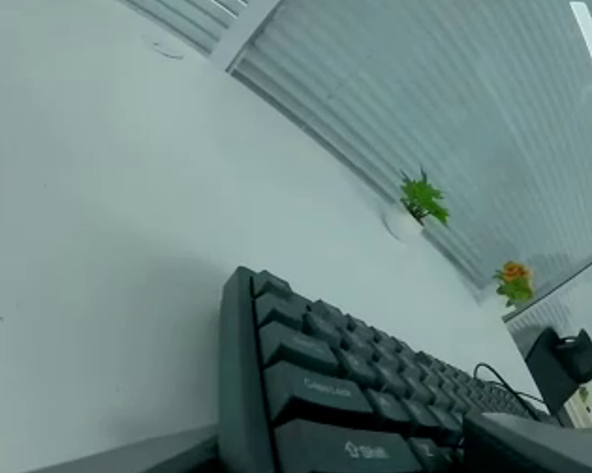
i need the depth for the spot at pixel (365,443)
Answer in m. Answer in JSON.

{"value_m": 0.075}

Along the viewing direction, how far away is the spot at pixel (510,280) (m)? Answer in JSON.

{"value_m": 0.513}

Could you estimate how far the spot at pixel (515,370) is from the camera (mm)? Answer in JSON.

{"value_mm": 449}

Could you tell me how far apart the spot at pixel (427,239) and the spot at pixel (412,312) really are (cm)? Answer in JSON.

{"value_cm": 34.5}

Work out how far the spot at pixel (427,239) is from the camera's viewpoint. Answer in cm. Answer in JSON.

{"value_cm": 59.4}

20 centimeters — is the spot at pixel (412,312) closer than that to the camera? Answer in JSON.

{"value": false}

